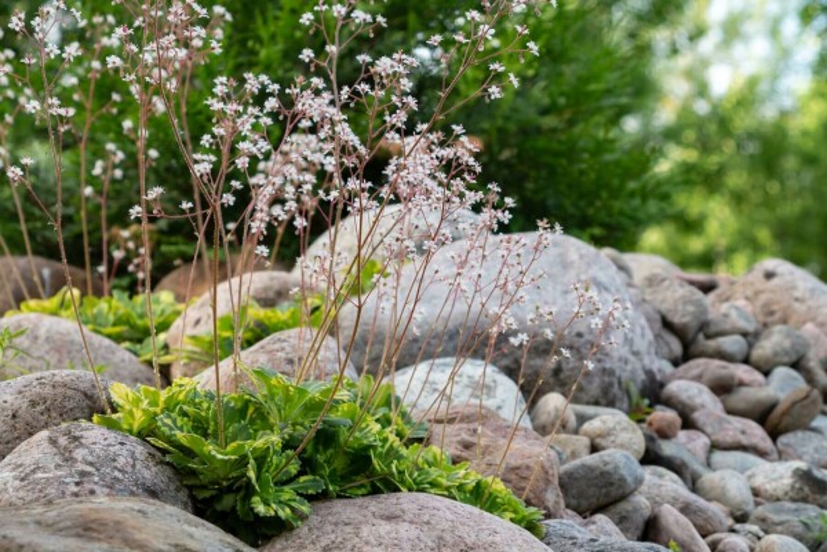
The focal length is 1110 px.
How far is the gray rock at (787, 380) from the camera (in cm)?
817.2
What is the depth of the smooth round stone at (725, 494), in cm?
630.1
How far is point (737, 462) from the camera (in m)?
6.973
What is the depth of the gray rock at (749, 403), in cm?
769.1
